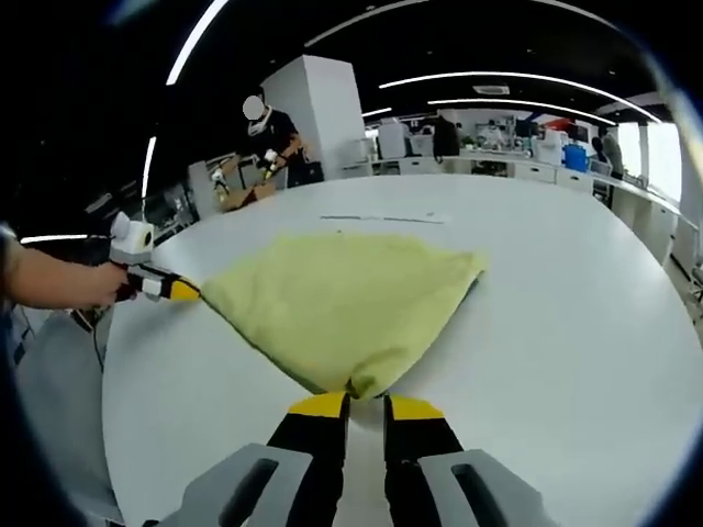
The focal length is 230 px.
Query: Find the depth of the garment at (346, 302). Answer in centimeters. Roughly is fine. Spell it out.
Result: twenty-one centimetres
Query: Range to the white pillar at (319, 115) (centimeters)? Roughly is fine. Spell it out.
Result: two hundred twenty-eight centimetres
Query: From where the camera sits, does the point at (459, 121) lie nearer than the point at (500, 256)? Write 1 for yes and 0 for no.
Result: 0
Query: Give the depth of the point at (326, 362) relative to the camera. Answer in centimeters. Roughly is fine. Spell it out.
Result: fifteen centimetres
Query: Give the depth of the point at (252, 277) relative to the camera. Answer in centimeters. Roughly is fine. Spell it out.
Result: twenty-nine centimetres
